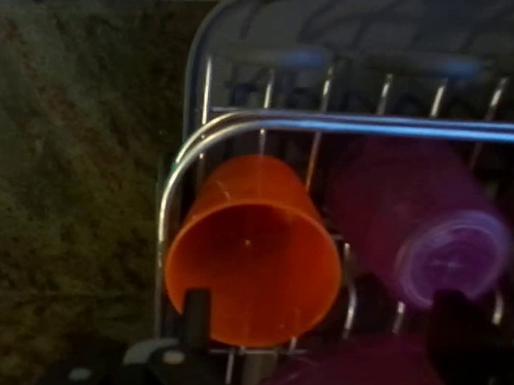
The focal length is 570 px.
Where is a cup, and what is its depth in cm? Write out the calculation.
Location: (417, 219)
Edges: (357, 260), (472, 178)
Span in the image = √((472 - 357)² + (260 - 178)²) = 141 px
Real span ≈ 6.6 cm
Depth = focal length × real span / span in the image = 570 × 6.6 / 141 = 26.7 cm
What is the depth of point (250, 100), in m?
0.32
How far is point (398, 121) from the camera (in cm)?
24.3
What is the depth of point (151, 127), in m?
0.35
